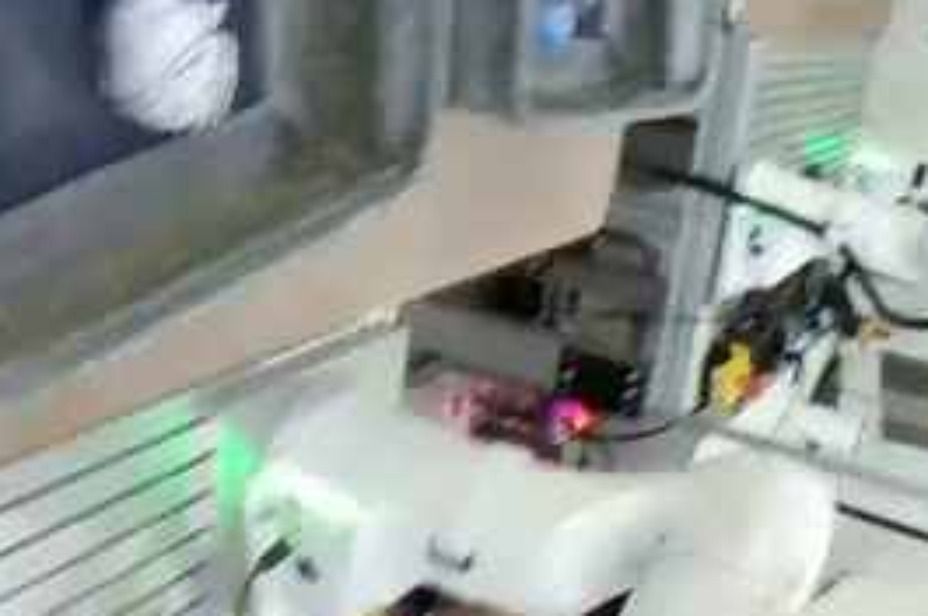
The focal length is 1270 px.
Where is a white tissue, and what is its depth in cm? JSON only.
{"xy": [169, 54], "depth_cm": 44.5}
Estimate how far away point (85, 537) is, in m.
0.79
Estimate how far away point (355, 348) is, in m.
0.96
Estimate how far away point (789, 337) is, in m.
2.48
